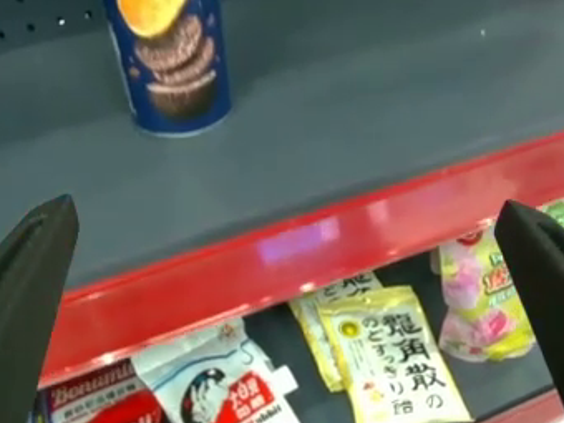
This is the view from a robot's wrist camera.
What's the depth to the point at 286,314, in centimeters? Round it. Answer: 74 cm
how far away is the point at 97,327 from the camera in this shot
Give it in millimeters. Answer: 254 mm
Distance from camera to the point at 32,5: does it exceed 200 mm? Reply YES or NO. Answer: YES
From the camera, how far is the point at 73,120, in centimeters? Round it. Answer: 37 cm
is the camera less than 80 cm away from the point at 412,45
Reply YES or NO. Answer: YES
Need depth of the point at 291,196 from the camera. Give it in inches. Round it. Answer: 11 in
